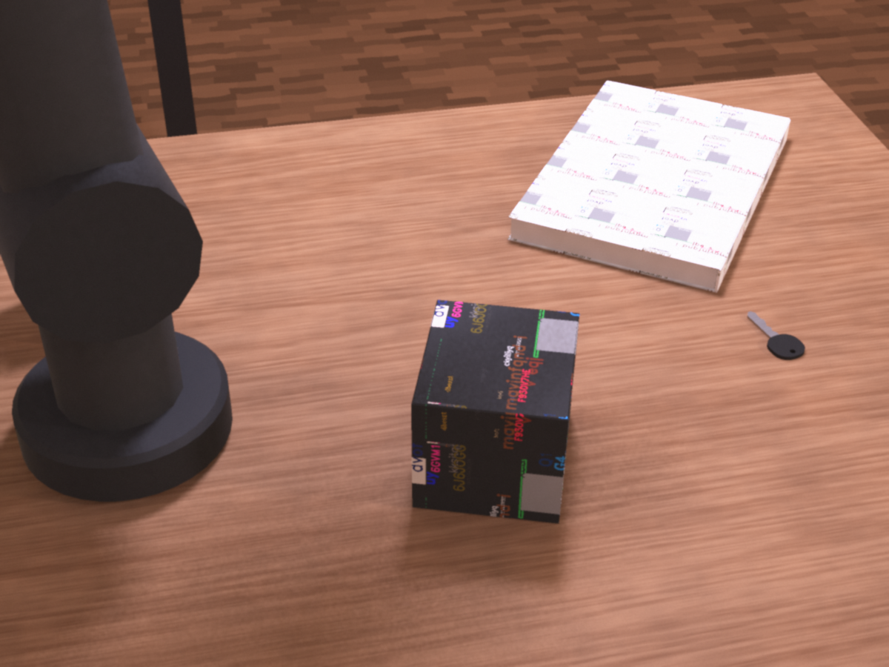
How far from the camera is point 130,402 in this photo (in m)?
0.736

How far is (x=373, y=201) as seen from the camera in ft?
3.283

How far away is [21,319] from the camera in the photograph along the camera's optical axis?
88.2cm

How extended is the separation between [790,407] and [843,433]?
37mm

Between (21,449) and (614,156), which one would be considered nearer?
(21,449)

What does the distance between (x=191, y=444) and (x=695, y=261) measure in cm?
37.9

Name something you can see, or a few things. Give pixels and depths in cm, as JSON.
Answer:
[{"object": "book", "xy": [653, 184], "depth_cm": 98.4}]

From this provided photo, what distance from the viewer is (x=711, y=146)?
1030mm

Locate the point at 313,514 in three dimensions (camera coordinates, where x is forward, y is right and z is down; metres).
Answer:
(0.742, -0.076, 0.105)

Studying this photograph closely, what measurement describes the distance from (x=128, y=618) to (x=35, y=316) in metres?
0.168

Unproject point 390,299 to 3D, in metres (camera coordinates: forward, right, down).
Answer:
(0.903, -0.038, -0.024)

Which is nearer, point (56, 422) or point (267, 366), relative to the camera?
point (56, 422)

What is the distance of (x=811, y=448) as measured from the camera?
0.789 meters

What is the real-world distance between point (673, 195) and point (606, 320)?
0.143 meters

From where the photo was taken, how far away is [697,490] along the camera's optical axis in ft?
2.494

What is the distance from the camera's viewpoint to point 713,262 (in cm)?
90.5

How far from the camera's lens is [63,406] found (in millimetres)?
750
